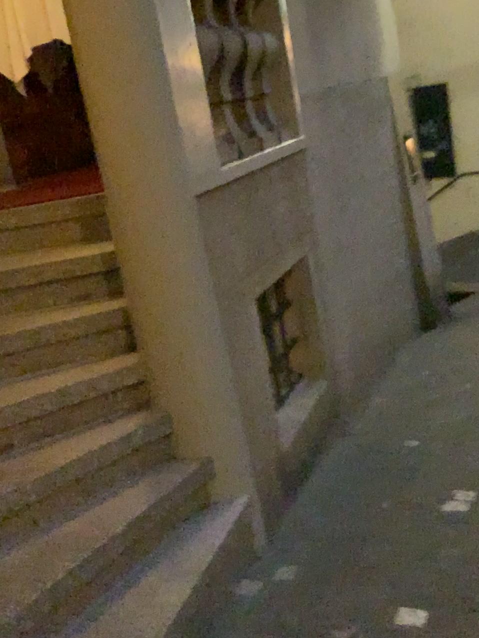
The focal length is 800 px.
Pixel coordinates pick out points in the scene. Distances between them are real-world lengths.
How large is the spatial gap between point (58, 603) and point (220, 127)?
1.73 metres

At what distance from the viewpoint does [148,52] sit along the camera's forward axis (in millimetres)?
2482

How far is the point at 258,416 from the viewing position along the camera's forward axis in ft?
10.00

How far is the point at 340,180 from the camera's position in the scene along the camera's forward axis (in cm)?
457

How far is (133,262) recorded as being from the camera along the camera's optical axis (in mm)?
2731

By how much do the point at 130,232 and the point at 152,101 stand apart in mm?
440

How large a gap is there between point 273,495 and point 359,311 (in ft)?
6.37

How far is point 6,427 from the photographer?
2.71 m

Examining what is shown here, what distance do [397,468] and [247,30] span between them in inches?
81.7

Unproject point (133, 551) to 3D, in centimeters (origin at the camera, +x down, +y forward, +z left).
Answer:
(74, 261, 34)

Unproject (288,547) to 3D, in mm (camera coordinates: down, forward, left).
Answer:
(861, 3035, -184)

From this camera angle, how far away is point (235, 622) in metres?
2.57

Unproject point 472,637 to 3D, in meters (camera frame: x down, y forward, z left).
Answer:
(0.93, 2.32, -0.68)

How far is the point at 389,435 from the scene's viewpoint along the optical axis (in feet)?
13.6

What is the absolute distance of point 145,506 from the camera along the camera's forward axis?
2631 mm

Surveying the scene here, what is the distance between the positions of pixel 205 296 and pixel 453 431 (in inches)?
75.5

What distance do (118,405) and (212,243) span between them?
67 centimetres

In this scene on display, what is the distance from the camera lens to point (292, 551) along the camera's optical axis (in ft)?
9.84
